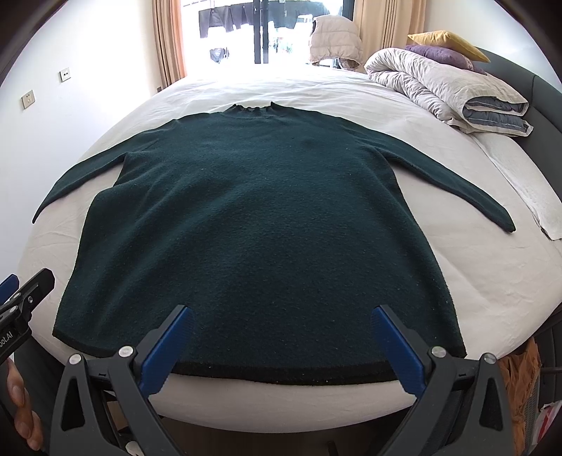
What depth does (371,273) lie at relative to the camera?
16.5 centimetres

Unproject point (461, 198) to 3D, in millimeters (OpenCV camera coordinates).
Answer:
(291, -73, 251)

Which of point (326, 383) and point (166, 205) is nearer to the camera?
point (326, 383)

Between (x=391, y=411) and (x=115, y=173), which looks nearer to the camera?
(x=391, y=411)

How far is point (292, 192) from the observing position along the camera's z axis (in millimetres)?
221

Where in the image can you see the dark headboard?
(541, 91)

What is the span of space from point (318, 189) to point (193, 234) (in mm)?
137

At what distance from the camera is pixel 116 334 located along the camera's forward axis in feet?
0.429

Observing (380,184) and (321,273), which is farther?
(380,184)

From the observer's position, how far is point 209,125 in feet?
1.153

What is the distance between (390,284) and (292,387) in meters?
0.111

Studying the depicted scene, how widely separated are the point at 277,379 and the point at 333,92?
84.0cm

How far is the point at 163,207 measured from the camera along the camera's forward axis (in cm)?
21.1

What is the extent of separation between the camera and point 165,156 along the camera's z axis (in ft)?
0.908

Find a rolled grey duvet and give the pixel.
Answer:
[446,91]

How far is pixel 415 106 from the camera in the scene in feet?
2.233

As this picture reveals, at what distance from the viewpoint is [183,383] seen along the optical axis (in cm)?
11.8

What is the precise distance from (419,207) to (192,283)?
27.2 cm

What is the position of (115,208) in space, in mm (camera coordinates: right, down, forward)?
(-212, -45, 213)
